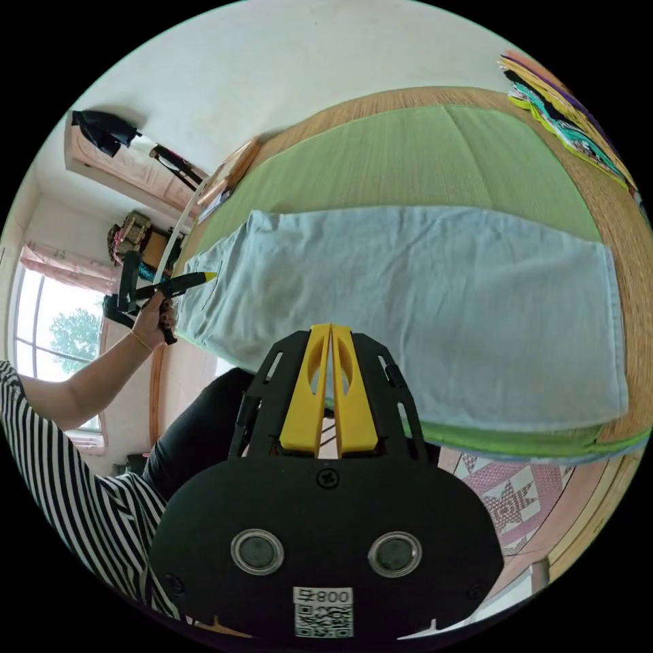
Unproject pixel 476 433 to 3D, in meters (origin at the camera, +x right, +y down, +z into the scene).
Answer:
(0.175, 0.119, 0.169)

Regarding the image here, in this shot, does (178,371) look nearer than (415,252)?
No

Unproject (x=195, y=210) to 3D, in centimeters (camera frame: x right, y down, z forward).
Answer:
(-161.9, -147.6, 169.4)

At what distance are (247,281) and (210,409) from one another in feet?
0.978

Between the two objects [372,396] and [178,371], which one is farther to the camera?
[178,371]

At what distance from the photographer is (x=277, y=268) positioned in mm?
380

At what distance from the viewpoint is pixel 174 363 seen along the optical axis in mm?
2389

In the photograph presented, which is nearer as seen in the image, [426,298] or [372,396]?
[372,396]

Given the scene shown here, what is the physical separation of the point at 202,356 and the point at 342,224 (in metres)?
2.166

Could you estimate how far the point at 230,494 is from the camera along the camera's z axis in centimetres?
3.8

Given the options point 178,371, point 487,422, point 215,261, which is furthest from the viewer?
point 178,371

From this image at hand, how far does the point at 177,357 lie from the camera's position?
2.343 metres

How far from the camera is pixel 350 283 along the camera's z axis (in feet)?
0.937

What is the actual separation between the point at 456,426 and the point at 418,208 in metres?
0.327

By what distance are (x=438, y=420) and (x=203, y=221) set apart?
136.8 cm

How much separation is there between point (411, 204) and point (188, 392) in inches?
107.88

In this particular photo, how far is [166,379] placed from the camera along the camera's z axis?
252.1cm

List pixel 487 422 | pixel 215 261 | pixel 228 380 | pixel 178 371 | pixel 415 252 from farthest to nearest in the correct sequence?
1. pixel 178 371
2. pixel 215 261
3. pixel 228 380
4. pixel 415 252
5. pixel 487 422

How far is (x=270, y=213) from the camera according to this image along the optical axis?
0.444 metres

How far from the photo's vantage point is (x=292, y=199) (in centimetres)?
46.0

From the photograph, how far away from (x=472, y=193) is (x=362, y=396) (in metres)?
0.373

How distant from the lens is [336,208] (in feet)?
1.203

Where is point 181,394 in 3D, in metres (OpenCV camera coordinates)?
(-2.005, 0.838, 2.068)
